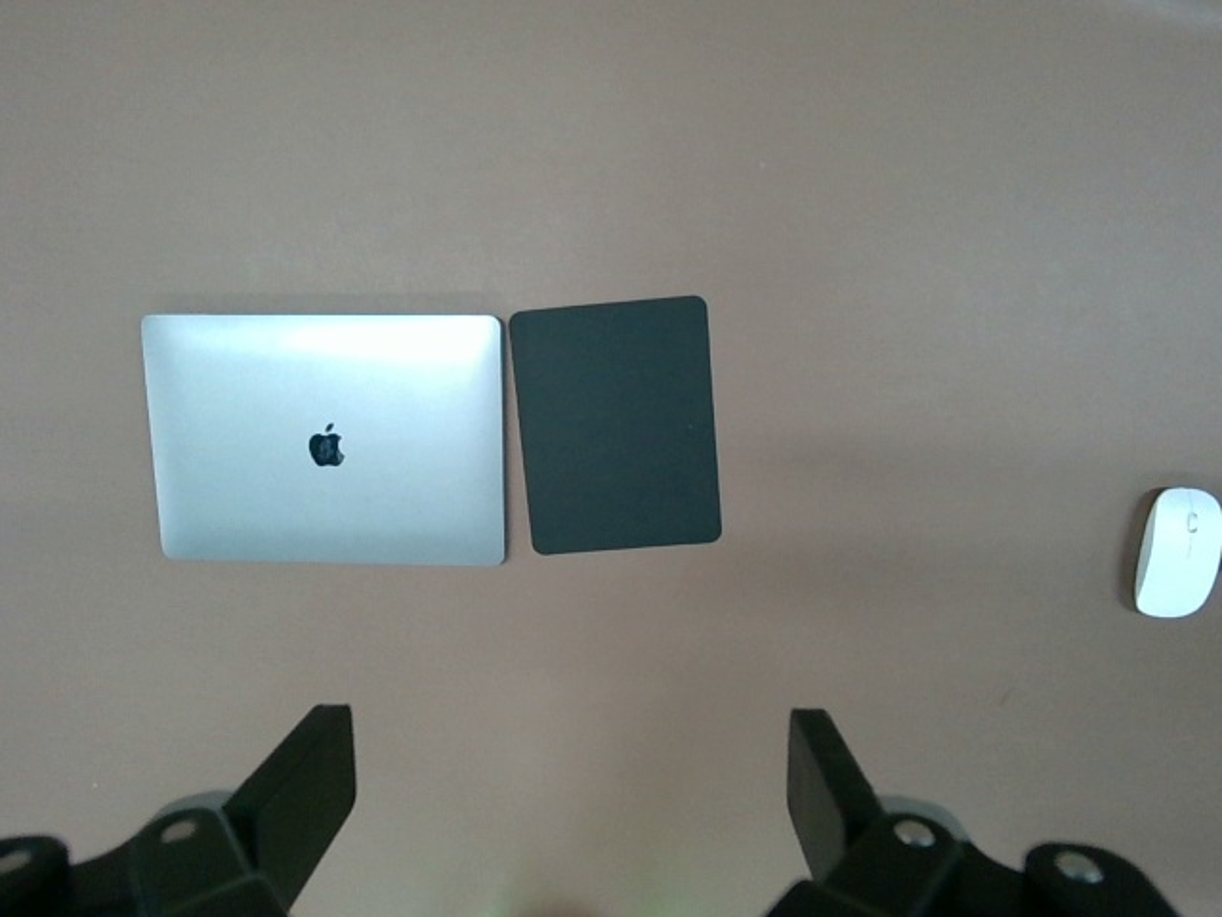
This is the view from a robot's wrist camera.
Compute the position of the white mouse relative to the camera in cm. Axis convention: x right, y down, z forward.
(46.7, 6.5, 60.7)
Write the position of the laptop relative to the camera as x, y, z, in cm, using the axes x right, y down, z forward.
(-25.1, -2.4, 62.4)
